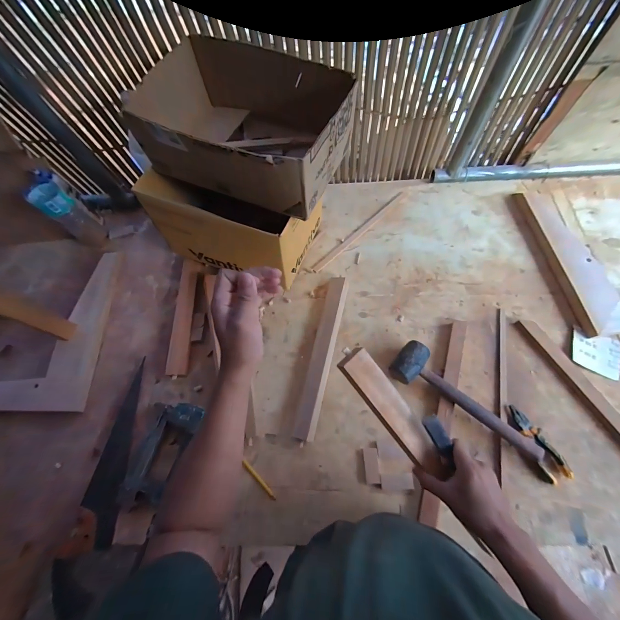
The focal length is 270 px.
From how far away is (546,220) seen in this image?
2.565ft

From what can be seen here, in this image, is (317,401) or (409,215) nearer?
(317,401)

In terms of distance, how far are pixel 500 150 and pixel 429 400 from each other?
786mm

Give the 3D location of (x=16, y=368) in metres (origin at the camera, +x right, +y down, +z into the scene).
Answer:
(-0.803, 0.161, 0.752)

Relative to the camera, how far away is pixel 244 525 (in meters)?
0.555

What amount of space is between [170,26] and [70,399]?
885 millimetres

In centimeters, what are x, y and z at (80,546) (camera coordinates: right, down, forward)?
(-44.1, 45.4, 52.7)

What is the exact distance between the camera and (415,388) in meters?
0.642

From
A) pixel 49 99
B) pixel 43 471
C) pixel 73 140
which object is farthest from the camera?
pixel 73 140

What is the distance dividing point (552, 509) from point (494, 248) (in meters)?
0.616

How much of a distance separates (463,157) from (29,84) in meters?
1.112

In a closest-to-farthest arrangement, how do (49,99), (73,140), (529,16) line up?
(529,16)
(49,99)
(73,140)

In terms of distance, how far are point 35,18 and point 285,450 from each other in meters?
1.053

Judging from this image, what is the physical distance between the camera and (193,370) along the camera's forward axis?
0.696 m

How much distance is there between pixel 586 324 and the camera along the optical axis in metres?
0.662

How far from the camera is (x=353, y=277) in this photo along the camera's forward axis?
77.7 cm

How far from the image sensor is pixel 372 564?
277mm

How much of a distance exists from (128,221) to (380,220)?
33.19 inches

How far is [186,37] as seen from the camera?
62.2cm

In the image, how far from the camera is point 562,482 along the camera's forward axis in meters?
0.552

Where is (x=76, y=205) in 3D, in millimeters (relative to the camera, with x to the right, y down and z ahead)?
(-652, -291, 768)

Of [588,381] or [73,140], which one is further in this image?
[73,140]

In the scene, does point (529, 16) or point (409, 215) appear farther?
point (409, 215)
